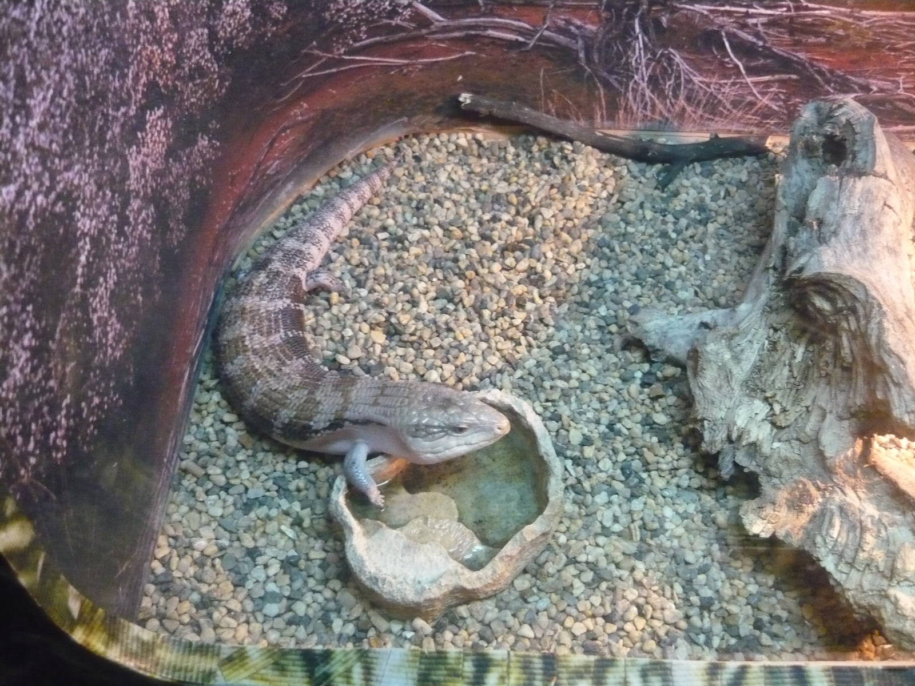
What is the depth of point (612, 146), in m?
0.866
